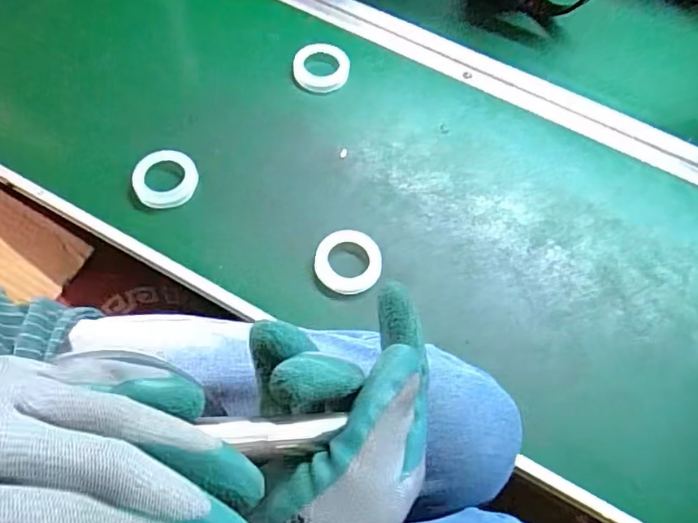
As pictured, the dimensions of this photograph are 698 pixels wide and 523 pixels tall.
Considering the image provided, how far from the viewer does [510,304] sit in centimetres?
49.6

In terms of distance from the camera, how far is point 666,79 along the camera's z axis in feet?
2.05

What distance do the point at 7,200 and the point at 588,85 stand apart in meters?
0.62

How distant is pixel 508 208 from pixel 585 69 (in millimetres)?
217

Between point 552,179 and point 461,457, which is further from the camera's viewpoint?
point 552,179

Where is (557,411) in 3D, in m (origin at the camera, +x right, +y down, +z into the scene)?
(0.173, 0.124, 0.466)

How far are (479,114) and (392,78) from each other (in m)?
0.10

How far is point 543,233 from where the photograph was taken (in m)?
0.53

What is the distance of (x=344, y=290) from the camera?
0.49 m

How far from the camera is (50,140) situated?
0.66m

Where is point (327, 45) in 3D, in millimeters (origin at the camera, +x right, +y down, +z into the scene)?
(-22, -228, 591)

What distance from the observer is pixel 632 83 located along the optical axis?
622mm

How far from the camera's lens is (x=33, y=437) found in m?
0.15

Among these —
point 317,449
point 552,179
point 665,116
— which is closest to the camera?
point 317,449

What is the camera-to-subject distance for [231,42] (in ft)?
2.07

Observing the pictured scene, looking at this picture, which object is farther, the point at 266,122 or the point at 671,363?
the point at 266,122

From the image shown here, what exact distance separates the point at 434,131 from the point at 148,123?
0.33 meters

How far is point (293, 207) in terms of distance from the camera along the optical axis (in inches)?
21.19

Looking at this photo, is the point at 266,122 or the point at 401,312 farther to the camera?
the point at 266,122

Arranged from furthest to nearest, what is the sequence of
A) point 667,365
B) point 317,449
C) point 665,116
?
point 665,116
point 667,365
point 317,449

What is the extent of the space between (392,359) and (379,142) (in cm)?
32.9

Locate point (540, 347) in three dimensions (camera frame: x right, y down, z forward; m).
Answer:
(0.164, 0.074, 0.480)

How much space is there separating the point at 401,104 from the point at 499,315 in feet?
0.79
